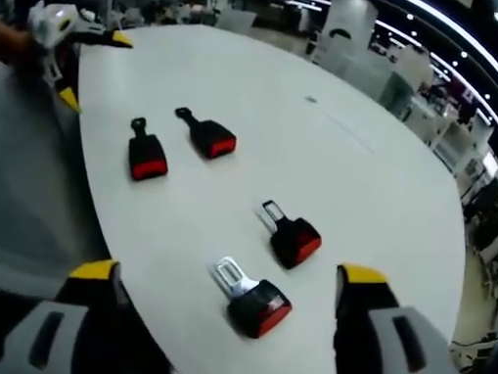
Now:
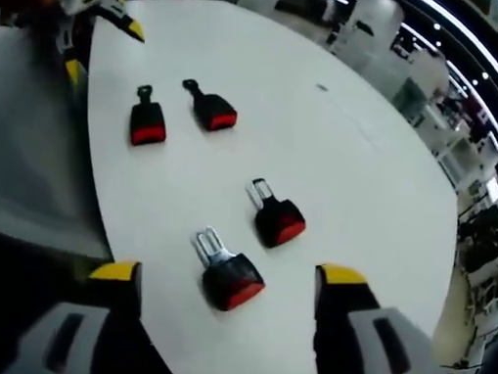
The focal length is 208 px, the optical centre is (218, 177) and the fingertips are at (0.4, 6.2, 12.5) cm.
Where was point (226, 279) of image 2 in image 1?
[253, 307]
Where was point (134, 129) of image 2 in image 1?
[133, 164]
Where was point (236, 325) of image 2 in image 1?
[267, 351]
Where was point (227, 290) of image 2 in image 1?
[256, 318]
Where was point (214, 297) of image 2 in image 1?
[244, 326]
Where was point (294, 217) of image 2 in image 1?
[309, 235]
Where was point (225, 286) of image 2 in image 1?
[254, 314]
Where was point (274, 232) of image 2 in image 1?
[292, 253]
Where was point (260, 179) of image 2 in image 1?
[270, 201]
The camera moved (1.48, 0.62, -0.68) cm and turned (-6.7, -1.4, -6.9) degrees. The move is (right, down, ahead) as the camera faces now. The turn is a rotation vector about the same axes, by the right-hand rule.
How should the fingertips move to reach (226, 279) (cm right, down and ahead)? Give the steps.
Match in image 1: (253, 307)
Lens distortion: too large to triangulate
Estimated depth ≈ 17.5 cm
Right of the camera ≈ 0.8 cm
Down from the camera ≈ 9.4 cm
From the fingertips = (right, down, depth) - fingertips = (0.8, 9.4, 17.5) - (0.4, 6.2, 12.5) = (0.4, 3.2, 5.0) cm
Between the fingers? no
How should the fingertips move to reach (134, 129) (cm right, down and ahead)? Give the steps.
Match in image 1: (133, 164)
Lens distortion: small
Corrected for the turn = (133, 164) rotated by (6.7, 1.4, 6.9) degrees = (141, 130)
Shift in x = 141 - 134 = 7 px, too small to triangulate
Estimated depth ≈ 25.7 cm
Right of the camera ≈ -11.2 cm
Down from the camera ≈ -6.4 cm
From the fingertips = (right, down, depth) - fingertips = (-11.2, -6.4, 25.7) - (0.4, 6.2, 12.5) = (-11.6, -12.6, 13.2) cm
Between the fingers? no
